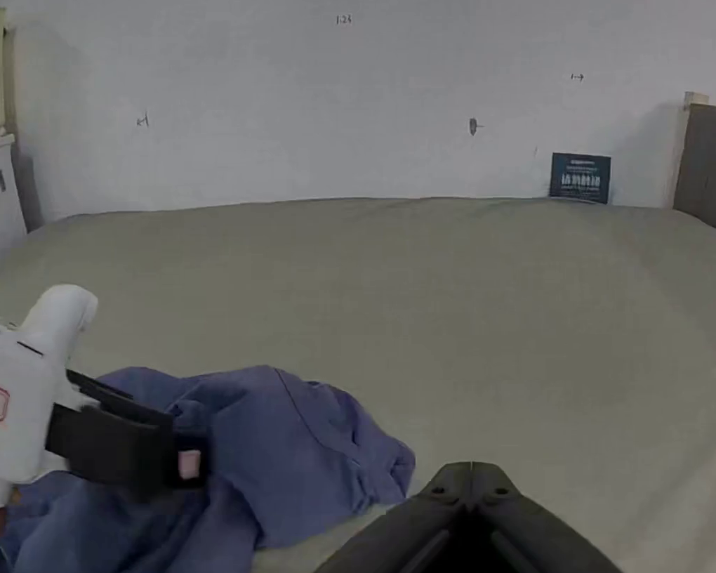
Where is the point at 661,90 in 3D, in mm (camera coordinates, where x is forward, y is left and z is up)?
(777, -787, 559)

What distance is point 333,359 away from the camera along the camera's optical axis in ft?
1.355

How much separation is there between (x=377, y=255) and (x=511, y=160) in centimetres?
55.4

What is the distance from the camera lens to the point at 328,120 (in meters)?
0.997

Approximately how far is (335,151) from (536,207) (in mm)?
539

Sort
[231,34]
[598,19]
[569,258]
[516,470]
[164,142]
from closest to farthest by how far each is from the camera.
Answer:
[516,470] < [569,258] < [598,19] < [231,34] < [164,142]

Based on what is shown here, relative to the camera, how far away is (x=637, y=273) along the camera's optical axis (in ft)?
1.642

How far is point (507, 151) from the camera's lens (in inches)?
37.44

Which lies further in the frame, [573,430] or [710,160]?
[710,160]

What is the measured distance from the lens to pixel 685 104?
73.8 cm

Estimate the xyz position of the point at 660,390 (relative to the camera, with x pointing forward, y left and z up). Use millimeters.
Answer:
(293, -281, -103)

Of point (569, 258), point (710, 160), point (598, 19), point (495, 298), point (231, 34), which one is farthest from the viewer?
point (231, 34)

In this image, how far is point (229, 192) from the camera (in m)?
1.127

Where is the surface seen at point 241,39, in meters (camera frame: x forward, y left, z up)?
(0.934, 0.352, 0.642)

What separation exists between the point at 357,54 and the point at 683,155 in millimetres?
896

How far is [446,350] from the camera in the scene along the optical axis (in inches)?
15.95

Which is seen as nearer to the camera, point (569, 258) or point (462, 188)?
point (569, 258)

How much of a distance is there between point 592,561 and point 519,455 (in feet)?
0.818

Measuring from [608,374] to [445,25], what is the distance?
0.899 m

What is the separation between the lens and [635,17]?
710 millimetres

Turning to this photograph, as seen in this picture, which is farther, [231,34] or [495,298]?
[231,34]

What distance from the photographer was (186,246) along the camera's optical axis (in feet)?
2.569

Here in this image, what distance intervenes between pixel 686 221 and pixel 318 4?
105.0 centimetres
